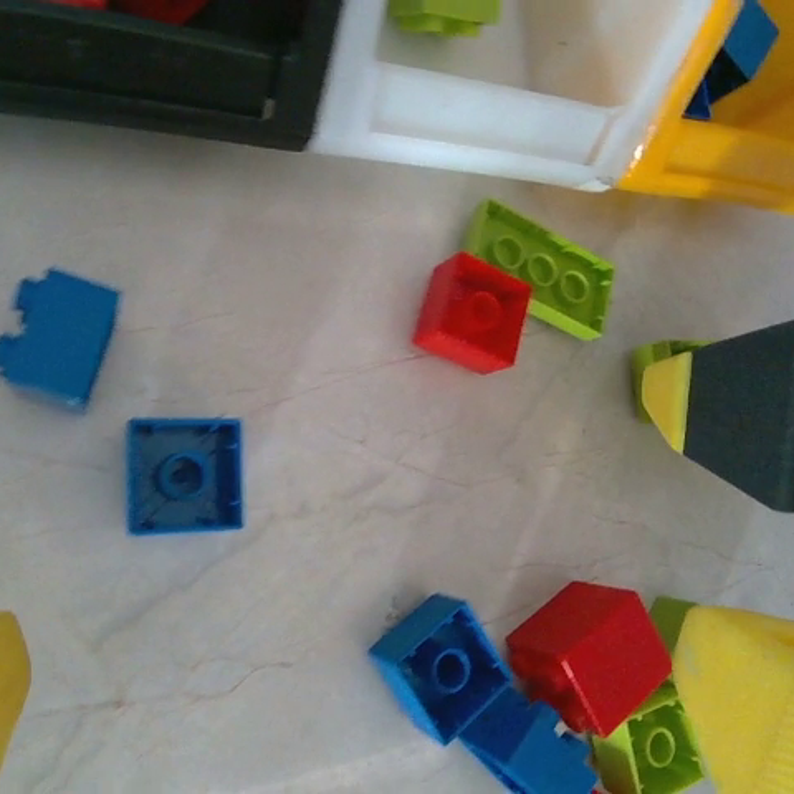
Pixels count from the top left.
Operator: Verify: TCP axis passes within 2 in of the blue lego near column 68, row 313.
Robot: No.
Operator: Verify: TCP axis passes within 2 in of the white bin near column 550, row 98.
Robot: No.
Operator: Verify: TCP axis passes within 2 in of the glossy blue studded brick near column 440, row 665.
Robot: No.
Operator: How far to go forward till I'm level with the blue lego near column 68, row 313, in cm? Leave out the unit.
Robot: 9.1
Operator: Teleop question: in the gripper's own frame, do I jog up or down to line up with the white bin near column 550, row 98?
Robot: up
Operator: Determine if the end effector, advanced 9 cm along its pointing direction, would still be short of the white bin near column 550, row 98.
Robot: Yes.
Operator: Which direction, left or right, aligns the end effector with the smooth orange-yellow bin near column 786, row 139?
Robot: right
